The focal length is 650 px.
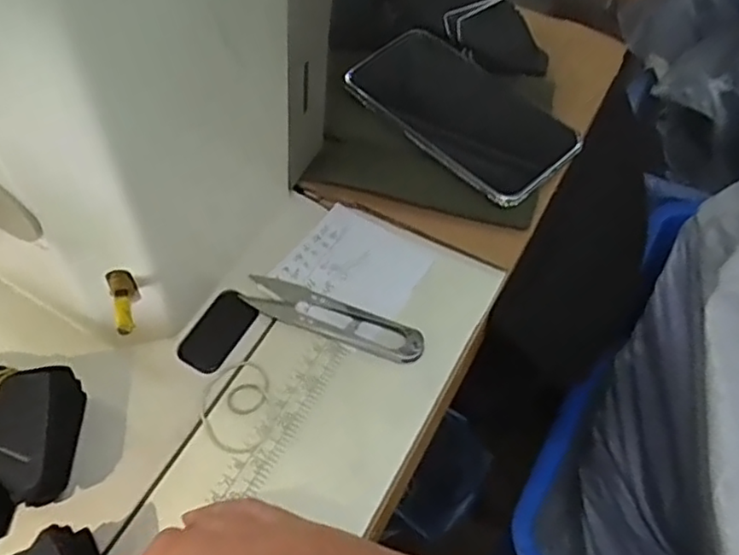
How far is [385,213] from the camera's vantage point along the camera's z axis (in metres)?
0.43

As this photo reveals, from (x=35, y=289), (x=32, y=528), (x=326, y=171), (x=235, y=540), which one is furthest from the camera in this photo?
(x=326, y=171)

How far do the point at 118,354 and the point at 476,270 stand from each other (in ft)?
0.73

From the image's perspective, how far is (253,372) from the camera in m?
0.38

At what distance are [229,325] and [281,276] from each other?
0.05 m

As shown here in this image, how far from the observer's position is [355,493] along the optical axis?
1.117ft

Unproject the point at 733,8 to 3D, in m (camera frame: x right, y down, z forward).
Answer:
(0.466, -0.344, 0.836)

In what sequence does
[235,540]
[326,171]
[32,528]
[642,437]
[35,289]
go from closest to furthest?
[235,540]
[32,528]
[35,289]
[326,171]
[642,437]

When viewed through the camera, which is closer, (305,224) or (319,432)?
(319,432)

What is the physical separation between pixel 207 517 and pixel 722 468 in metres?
0.30

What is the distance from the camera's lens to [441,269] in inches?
16.18

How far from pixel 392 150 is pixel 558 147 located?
111mm

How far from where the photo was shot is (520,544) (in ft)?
1.63

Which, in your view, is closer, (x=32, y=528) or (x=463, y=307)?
(x=32, y=528)

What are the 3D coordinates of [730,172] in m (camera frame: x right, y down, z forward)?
(0.414, -0.120, 0.748)

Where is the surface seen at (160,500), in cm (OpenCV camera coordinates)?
(-11.0, 11.8, 34.4)

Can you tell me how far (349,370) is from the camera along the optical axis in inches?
14.95

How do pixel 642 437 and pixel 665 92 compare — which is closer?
pixel 642 437

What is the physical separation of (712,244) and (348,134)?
0.990 feet

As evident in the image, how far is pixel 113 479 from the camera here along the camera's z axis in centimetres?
34.9

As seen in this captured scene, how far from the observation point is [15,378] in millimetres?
328

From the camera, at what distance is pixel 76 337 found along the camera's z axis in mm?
382

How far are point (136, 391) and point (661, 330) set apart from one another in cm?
45.6
